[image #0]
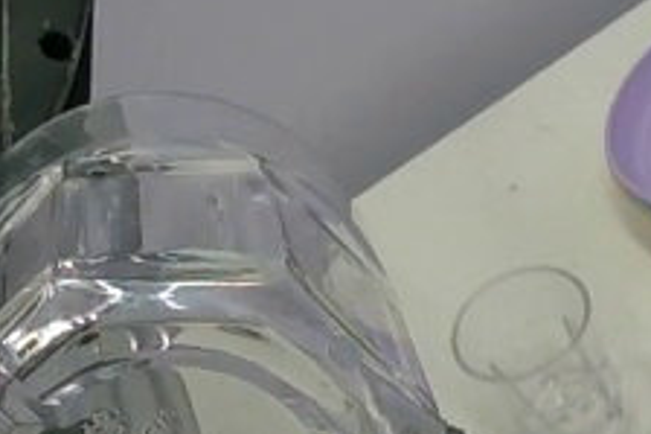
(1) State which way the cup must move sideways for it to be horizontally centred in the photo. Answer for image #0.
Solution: Left.
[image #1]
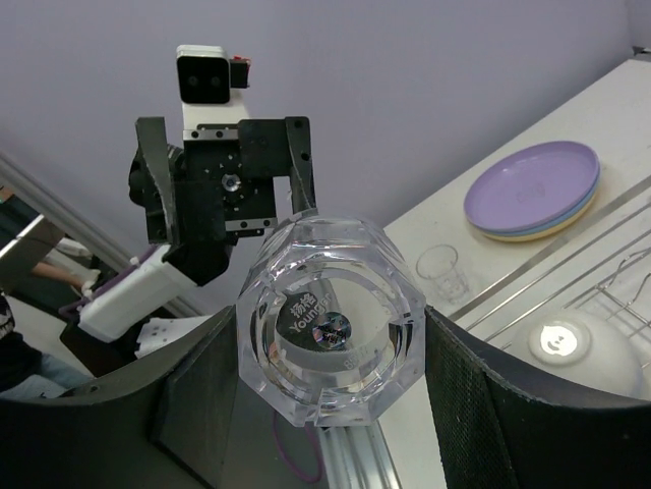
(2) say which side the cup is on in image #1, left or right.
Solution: Right.
